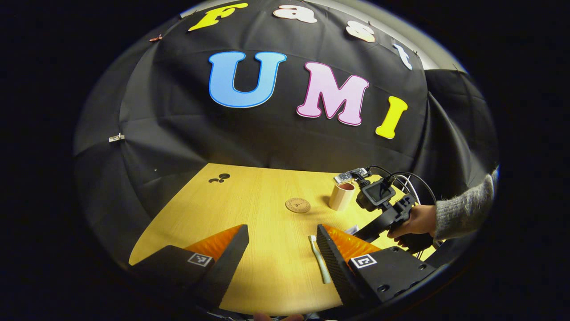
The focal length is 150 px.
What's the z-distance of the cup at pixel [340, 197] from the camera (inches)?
17.8 in.
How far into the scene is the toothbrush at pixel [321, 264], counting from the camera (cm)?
24.8 cm.
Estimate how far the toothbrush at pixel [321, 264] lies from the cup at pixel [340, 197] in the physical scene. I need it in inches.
10.5 in.
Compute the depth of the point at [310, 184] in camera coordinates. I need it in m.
0.644 m.
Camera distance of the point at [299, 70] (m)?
0.489 m.
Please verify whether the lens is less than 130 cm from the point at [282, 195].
Yes.
